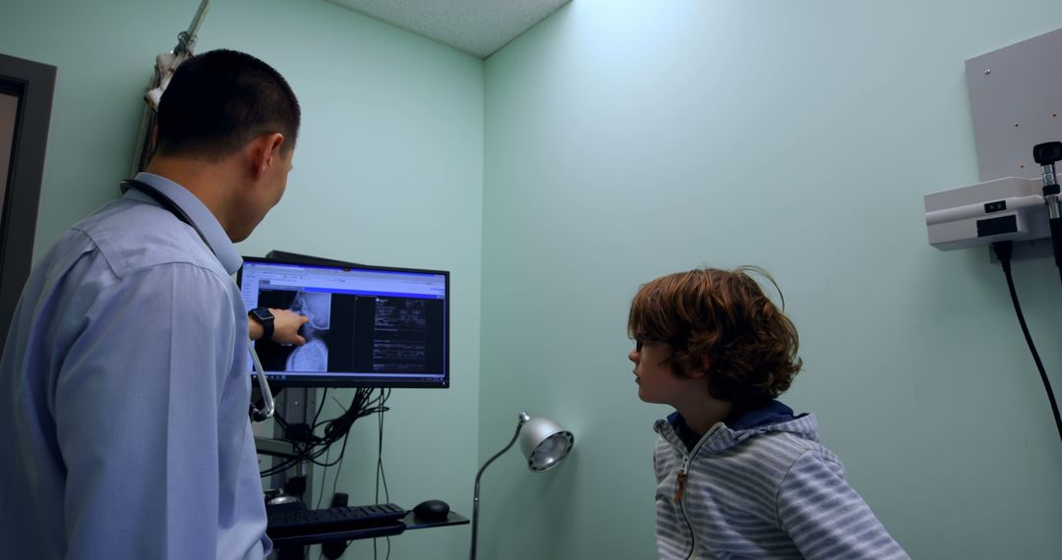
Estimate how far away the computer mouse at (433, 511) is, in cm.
181.6
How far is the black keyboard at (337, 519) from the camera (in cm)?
159.1
